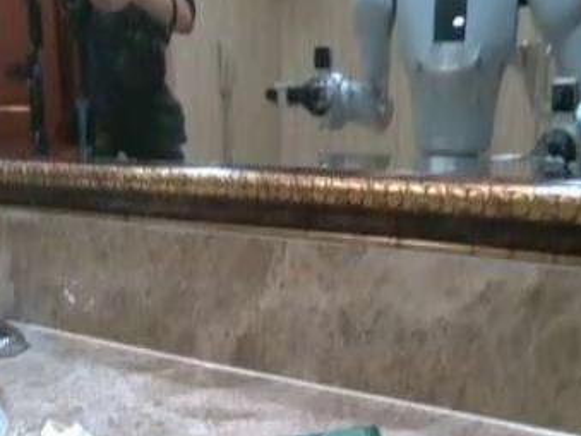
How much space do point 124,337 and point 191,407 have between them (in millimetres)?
183

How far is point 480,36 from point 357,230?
86.8cm

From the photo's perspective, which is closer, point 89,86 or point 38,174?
point 38,174

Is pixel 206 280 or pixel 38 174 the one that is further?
pixel 38 174

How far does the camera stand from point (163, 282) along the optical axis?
0.69 m

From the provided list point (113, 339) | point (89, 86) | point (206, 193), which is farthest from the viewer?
point (89, 86)

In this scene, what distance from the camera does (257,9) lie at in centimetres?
302.4

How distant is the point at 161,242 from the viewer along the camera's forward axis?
2.240 feet

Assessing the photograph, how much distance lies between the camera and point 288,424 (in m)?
0.54

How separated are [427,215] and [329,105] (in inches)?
32.32

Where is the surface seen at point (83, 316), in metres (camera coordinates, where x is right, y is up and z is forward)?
(-0.274, -0.099, 0.748)

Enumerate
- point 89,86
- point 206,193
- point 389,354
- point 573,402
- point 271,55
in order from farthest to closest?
point 271,55, point 89,86, point 206,193, point 389,354, point 573,402

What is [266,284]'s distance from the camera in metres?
0.63

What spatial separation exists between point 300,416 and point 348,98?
0.95 meters

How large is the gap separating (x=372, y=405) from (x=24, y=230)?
51.1 centimetres

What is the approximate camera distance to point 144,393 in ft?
2.00

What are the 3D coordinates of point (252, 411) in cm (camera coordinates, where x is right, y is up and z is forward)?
(-3.9, -15.0, 57.0)

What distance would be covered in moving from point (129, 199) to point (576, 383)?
51.5cm

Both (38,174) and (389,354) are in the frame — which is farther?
(38,174)

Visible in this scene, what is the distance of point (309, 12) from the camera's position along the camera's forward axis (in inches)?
122.93

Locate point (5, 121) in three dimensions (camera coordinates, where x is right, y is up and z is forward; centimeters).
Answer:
(-127.0, 31.8, 260.9)

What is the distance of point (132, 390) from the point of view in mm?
615

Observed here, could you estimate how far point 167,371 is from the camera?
65.3 cm
